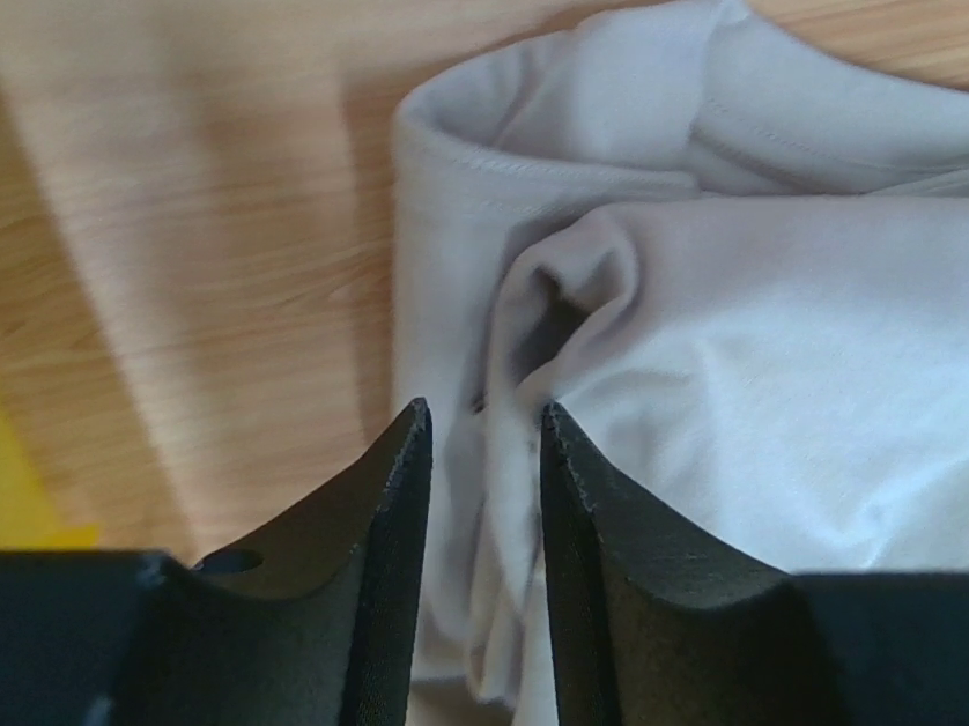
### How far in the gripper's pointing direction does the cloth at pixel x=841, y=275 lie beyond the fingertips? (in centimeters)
2.7

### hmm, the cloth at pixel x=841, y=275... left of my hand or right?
right

